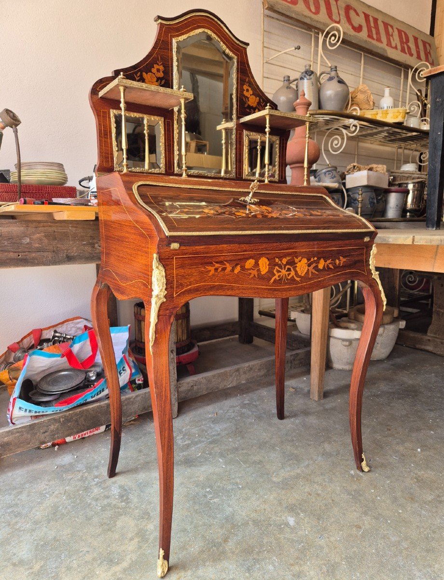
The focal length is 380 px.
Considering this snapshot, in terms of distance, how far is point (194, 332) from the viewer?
2924mm

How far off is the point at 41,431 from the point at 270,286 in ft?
3.72

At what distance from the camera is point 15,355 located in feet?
6.82

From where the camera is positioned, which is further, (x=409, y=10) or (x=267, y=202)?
(x=409, y=10)

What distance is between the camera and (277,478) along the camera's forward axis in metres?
1.51

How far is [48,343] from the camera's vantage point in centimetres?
217

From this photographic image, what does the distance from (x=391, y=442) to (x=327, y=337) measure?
0.94m

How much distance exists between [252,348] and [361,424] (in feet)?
4.24

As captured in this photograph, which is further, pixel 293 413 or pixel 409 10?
pixel 409 10

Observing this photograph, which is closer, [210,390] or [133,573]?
[133,573]

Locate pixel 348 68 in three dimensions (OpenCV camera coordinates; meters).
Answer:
(1.34, -2.33, 4.03)

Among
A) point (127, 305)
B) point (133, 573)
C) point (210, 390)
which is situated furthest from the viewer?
point (127, 305)

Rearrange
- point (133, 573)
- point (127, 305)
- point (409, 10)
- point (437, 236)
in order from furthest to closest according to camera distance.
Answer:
point (409, 10), point (127, 305), point (437, 236), point (133, 573)

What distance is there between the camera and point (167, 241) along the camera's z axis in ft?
3.07

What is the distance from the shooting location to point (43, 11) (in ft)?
7.47

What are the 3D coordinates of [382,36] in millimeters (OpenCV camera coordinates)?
(1745, -2749, 4145)

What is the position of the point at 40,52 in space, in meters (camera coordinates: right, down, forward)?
(-1.09, -1.42, 2.29)

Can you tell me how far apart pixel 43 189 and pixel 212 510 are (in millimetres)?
1423

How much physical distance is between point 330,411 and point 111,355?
1.24 meters

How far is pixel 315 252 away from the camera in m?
1.24

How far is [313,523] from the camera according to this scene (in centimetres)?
127

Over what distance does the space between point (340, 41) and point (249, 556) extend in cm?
395

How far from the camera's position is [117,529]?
1.25 metres
